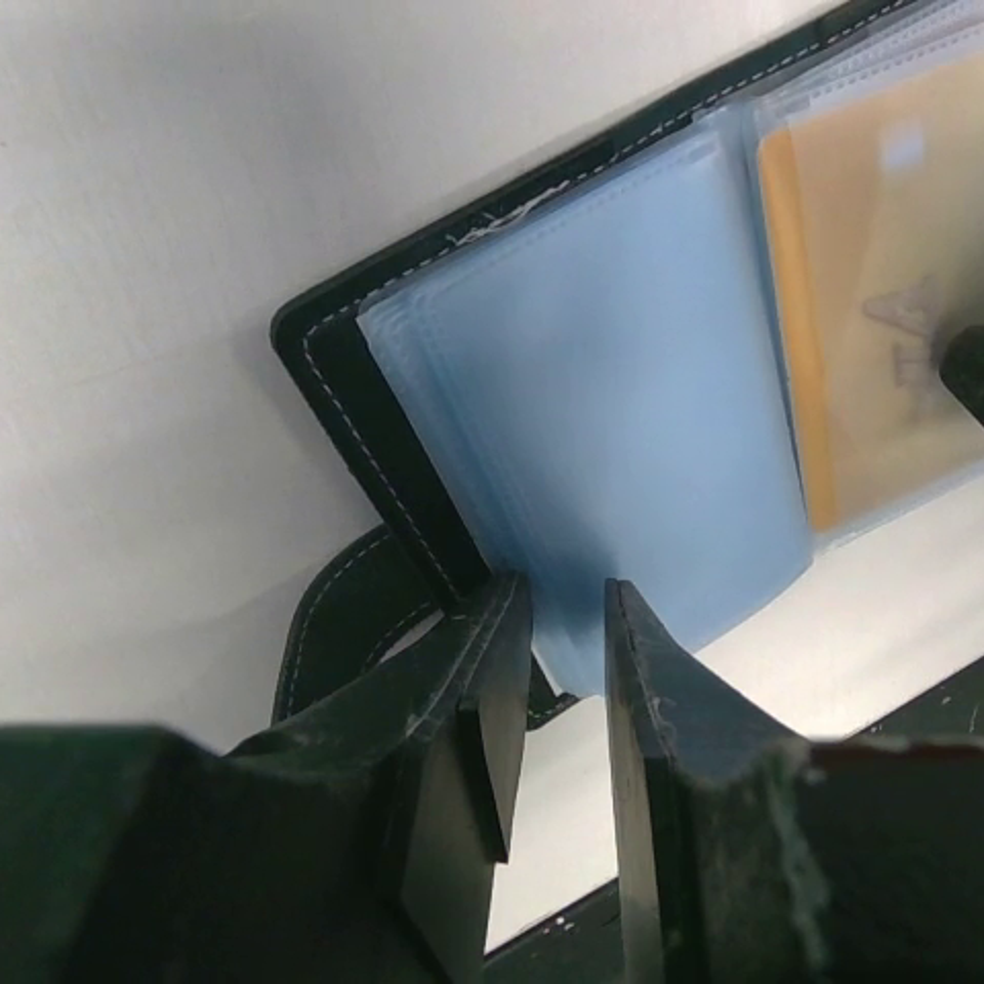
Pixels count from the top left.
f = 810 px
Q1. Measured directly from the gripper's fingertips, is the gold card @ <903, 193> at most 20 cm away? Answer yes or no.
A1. Yes.

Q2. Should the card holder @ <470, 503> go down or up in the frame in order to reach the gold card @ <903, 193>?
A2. up

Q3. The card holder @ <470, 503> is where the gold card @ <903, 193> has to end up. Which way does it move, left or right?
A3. left

